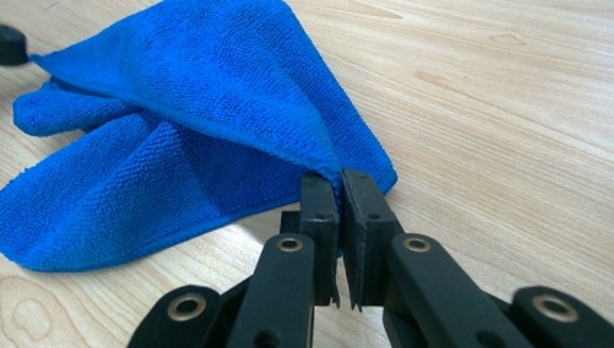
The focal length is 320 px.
If I'm looking through this camera, how far away is the point at (355, 61) (meters)? about 0.213 m
Tell me how far into the scene the point at (438, 36) sits, measured from the camera. Use meters. about 0.218 m
depth of the point at (280, 125)
Use meters. about 0.100 m
Can you tell if the point at (465, 208) is more than 0.23 m away from the camera? no
